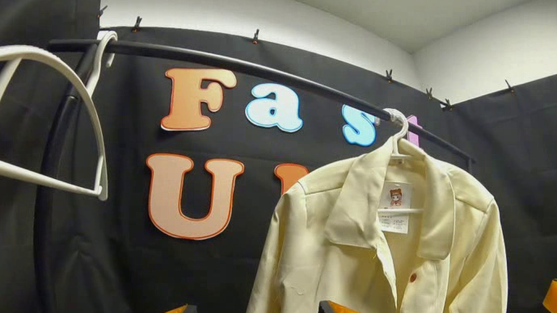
> Need depth of the spot at x=418, y=120 from the camera.
It's about 131.5 centimetres away.
> What is the distance between the camera and the spot at x=240, y=74?
Somewhere near 101.5 centimetres.
> Please tell me the depth of the spot at x=286, y=238 as seen from the camera.
About 37.9 centimetres from the camera.
> dist the spot at x=286, y=238 to the spot at x=133, y=36?
Looks like 117.4 centimetres.
